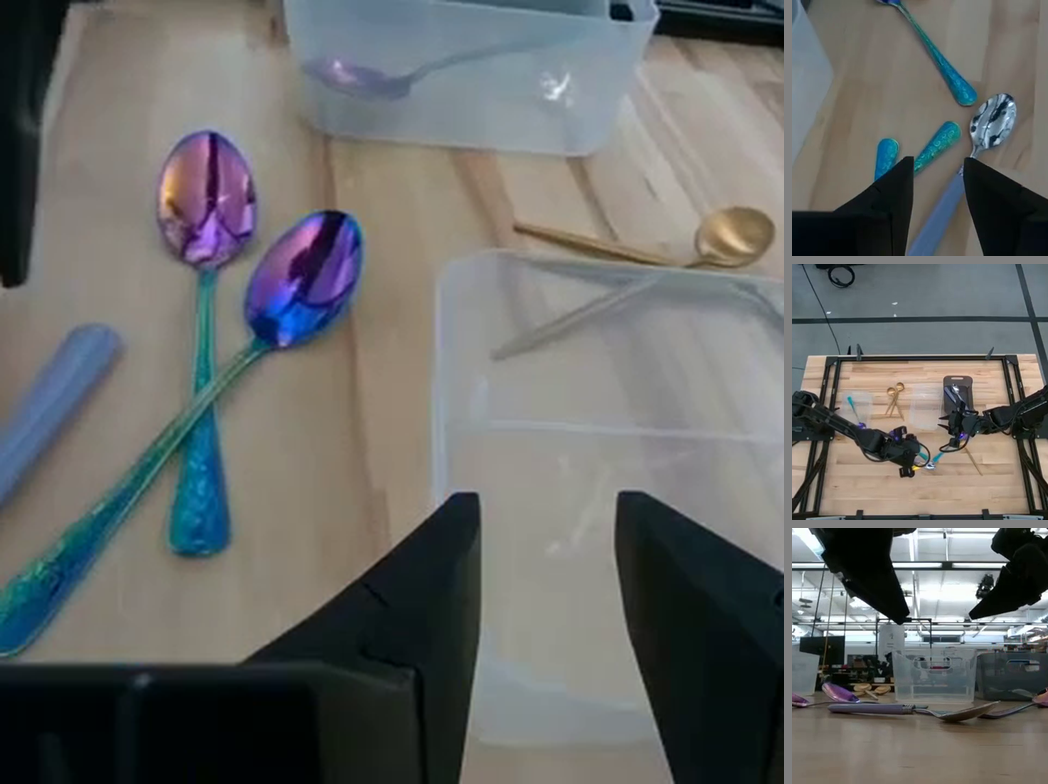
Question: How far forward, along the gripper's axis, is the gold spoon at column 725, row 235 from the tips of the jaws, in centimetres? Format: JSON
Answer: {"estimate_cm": 28.5}

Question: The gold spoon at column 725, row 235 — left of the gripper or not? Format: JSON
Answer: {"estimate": false}

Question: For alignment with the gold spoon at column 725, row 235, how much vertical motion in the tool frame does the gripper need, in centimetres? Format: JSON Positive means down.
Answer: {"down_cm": -0.4}

